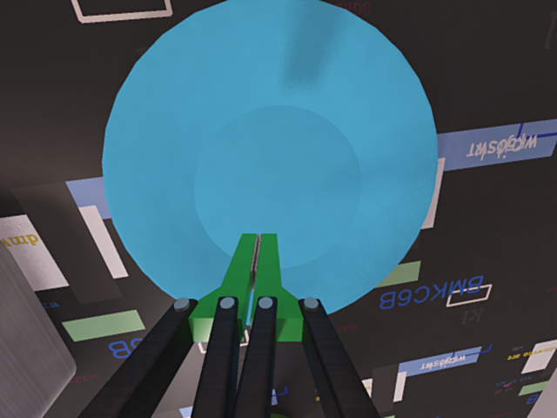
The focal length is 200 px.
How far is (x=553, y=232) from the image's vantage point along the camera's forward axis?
0.225m

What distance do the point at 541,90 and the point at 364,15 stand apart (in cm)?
16.8

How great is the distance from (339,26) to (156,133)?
13.2cm

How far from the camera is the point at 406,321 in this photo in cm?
24.8

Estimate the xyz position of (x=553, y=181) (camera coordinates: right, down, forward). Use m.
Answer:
(0.275, -0.027, 0.201)

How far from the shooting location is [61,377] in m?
0.195

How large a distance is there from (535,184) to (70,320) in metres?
0.473

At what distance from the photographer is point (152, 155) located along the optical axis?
138 mm

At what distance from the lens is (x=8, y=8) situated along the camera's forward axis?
116mm

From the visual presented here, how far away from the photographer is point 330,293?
0.196 metres

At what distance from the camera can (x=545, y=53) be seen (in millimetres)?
158

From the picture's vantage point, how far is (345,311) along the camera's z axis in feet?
0.754

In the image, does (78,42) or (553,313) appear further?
(553,313)

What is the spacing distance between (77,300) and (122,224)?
11.3 cm

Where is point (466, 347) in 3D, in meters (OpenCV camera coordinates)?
(0.263, 0.193, 0.280)

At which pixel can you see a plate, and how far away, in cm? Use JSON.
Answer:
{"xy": [271, 150], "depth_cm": 15.5}

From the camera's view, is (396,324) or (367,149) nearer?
(367,149)

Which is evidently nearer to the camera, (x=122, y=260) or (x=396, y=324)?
(x=122, y=260)
